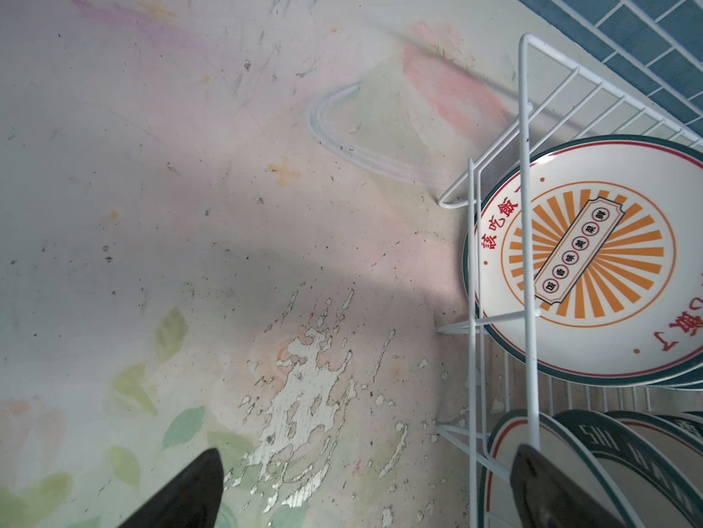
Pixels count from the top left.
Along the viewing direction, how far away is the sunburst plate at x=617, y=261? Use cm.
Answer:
About 21.8 cm.
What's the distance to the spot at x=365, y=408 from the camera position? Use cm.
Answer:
About 22.2 cm.
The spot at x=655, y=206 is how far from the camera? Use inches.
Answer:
About 8.4 in.
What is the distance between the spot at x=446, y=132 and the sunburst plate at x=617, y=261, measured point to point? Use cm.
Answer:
About 18.9 cm.
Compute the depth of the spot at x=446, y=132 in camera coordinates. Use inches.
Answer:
About 12.3 in.
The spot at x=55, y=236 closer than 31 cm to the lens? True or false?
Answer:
True.
